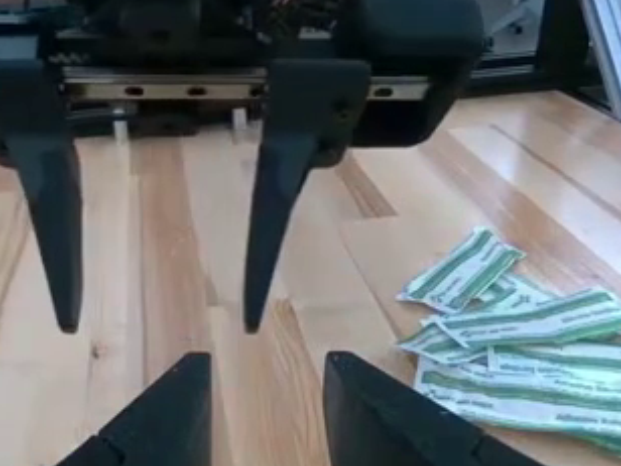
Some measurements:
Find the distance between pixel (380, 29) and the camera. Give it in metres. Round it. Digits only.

0.20

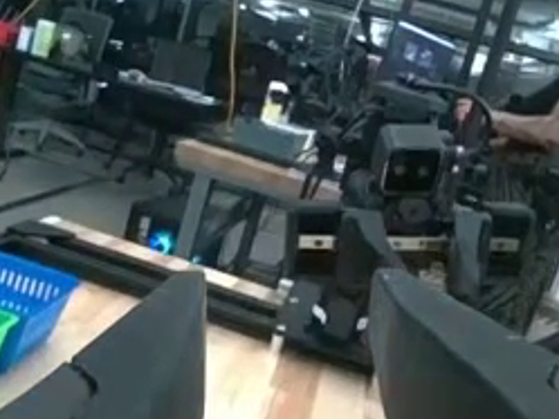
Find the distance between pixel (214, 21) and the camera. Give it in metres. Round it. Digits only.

4.18

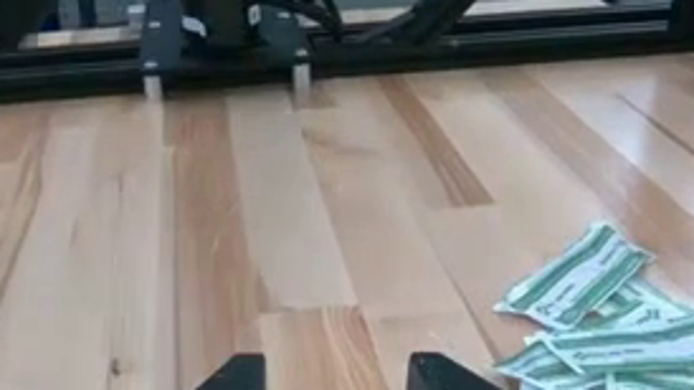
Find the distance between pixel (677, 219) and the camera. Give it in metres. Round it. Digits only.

0.42

